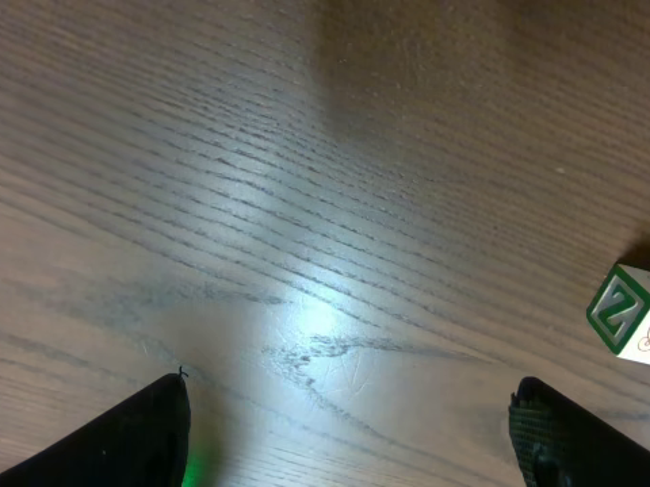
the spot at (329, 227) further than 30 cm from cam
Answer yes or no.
No.

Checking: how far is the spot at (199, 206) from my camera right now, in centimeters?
Looking through the camera, the spot at (199, 206) is about 18.6 cm away.

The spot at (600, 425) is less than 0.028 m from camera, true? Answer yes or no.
No.

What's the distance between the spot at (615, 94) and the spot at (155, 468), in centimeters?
The real-world distance between the spot at (615, 94) and the spot at (155, 468) is approximately 18.6 cm.

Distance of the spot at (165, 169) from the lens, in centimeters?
The spot at (165, 169) lies at roughly 18.0 cm from the camera.

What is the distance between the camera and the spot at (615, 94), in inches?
In camera coordinates, the spot at (615, 94) has a depth of 6.2 in.

